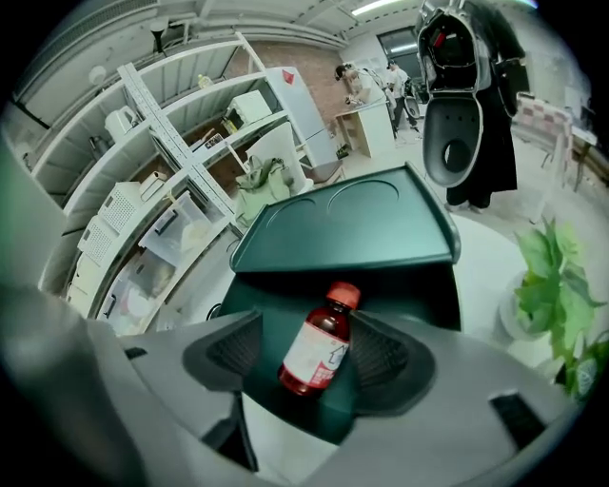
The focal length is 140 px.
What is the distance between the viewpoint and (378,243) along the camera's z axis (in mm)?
107

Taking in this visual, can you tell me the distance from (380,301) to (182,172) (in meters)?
1.075

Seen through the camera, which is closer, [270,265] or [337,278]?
[337,278]

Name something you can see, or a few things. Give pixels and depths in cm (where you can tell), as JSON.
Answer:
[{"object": "open dark green box", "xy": [343, 227], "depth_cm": 13.8}, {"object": "small brown bottle", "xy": [318, 348]}]

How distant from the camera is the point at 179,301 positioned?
1177mm

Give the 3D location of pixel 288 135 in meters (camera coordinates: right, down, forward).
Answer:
(-0.075, -0.520, 0.627)

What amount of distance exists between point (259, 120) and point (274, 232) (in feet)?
4.121

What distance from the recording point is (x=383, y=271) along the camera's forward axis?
0.101 m

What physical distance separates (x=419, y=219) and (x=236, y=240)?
1730mm

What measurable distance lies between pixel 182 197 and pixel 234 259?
81.3cm

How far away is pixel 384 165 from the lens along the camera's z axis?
5.069ft

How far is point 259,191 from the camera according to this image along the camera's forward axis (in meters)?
0.875

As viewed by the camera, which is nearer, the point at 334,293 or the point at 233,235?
the point at 334,293

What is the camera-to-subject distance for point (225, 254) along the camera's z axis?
1507mm

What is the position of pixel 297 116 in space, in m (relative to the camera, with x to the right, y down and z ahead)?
(-0.064, -1.211, 1.163)

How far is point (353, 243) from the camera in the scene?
121mm

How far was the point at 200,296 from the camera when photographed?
47.37 inches

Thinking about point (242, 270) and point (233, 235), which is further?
point (233, 235)
